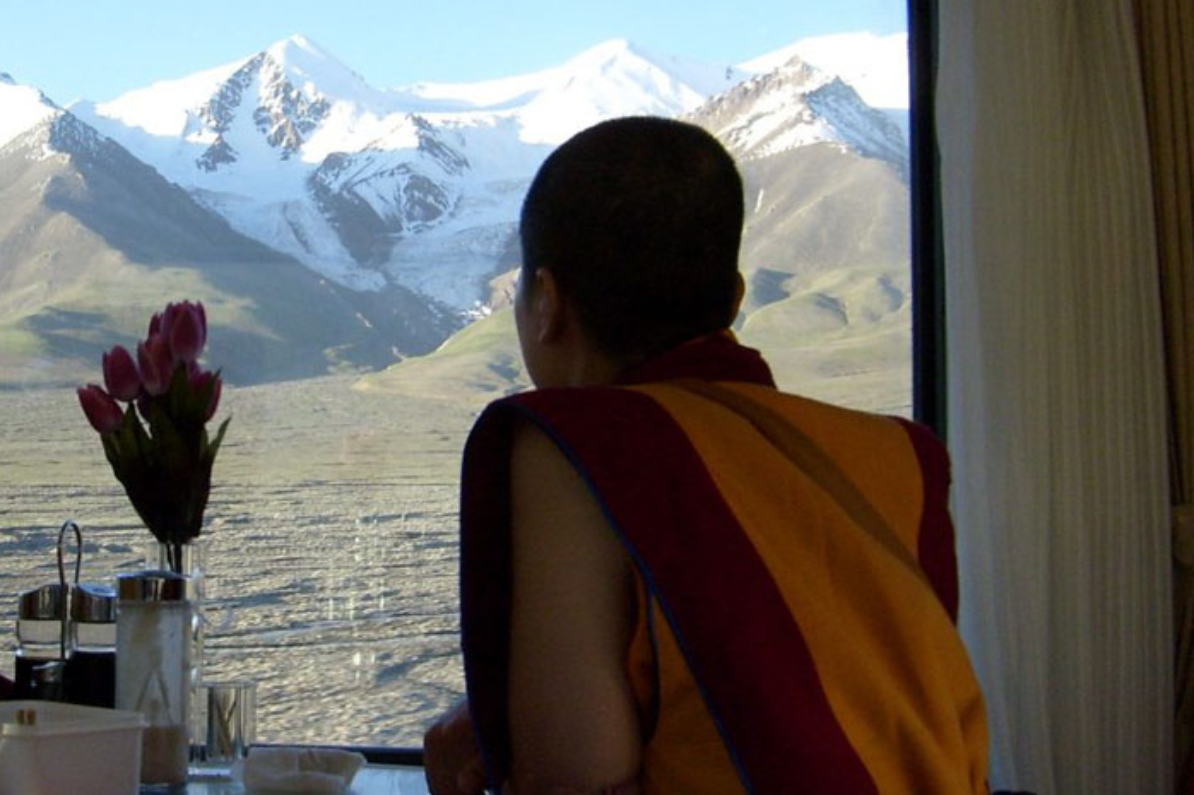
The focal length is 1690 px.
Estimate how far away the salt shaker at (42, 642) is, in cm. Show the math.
Edge pixels: (48, 584), (40, 699)
Actual size ≈ 12.3 cm
Apparent size = √((48 - 40)² + (699 - 584)²) = 115 px
Depth = focal length × actual size / apparent size = 1690 × 12.3 / 115 = 180.8 cm
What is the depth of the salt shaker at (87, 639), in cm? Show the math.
Edge pixels: (93, 585), (90, 706)
Actual size ≈ 12.5 cm
Apparent size = √((93 - 90)² + (706 - 585)²) = 121 px
Depth = focal length × actual size / apparent size = 1690 × 12.5 / 121 = 174.6 cm
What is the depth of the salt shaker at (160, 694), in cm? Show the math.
Edge pixels: (157, 570), (152, 790)
Actual size ≈ 21.5 cm
Apparent size = √((157 - 152)² + (790 - 570)²) = 220 px
Depth = focal length × actual size / apparent size = 1690 × 21.5 / 220 = 165.2 cm
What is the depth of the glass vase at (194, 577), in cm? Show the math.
Edge pixels: (183, 544), (191, 683)
Actual size ≈ 14.3 cm
Apparent size = √((191 - 183)² + (683 - 544)²) = 139 px
Depth = focal length × actual size / apparent size = 1690 × 14.3 / 139 = 173.9 cm
